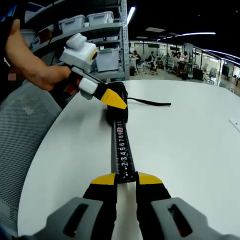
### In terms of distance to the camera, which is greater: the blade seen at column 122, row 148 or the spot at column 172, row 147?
spot at column 172, row 147

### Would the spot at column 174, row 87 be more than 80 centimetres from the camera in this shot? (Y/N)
N

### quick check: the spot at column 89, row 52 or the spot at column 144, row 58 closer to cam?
spot at column 89, row 52

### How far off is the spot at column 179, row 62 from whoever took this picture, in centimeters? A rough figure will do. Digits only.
386

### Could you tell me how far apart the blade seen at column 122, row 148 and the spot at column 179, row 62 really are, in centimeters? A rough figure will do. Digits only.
538

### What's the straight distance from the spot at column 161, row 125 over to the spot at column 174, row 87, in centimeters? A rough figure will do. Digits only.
34

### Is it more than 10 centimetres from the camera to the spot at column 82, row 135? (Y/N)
Y

